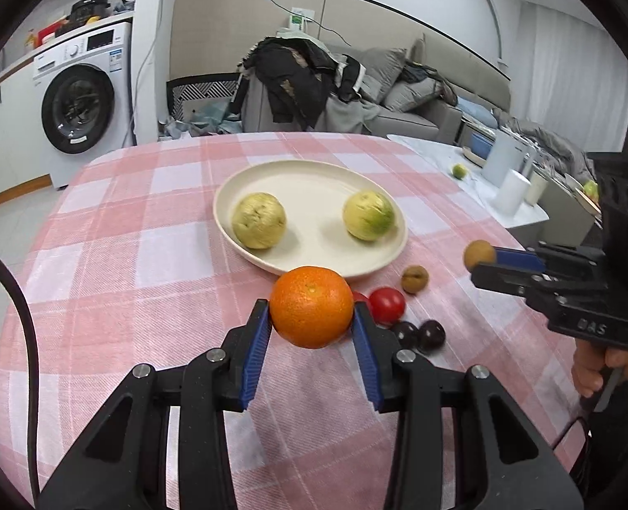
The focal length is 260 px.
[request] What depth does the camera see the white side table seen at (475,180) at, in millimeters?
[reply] 812 mm from the camera.
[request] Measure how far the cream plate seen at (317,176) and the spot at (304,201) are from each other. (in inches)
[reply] roughly 2.4 in
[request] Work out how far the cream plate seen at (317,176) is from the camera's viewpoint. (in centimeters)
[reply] Somewhere near 35.1 cm.
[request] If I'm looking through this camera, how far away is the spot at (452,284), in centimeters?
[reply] Maybe 25.6 cm.
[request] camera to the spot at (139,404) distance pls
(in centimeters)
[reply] Estimated at 4.3 cm.
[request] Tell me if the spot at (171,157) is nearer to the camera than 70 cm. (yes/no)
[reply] Yes
